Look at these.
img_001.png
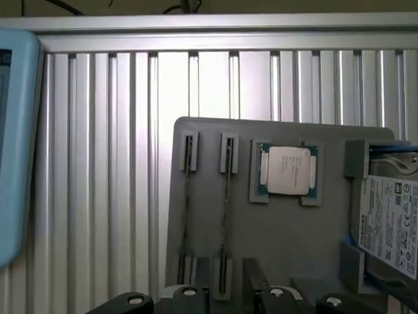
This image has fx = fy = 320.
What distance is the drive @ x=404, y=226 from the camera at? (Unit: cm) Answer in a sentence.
Its depth is about 21.4 centimetres.
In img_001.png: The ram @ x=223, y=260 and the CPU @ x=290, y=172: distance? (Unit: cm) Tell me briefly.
Around 9.7 centimetres, point to point.
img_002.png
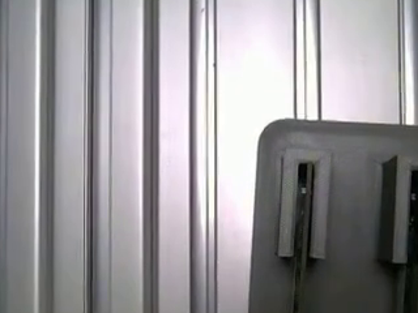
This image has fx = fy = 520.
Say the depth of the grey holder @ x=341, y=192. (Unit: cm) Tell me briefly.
Roughly 18.1 centimetres.
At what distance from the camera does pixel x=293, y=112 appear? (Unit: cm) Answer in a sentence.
Its depth is about 19.7 centimetres.
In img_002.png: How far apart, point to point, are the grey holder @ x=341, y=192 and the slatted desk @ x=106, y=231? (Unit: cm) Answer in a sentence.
They're about 9.1 centimetres apart.
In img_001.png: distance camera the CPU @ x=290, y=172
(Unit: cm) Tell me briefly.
About 28.6 centimetres.
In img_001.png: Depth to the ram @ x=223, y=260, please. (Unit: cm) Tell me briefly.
Roughly 27.9 centimetres from the viewpoint.
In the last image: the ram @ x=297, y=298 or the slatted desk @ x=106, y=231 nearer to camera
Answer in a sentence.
The nearer one is the ram.
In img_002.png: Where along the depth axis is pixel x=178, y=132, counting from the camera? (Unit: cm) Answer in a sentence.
I'd estimate 20.2 centimetres.
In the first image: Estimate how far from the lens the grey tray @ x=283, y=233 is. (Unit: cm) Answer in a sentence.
I'd estimate 29.9 centimetres.
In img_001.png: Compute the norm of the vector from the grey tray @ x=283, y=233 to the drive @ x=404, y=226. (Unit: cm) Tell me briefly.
Roughly 10.8 centimetres.
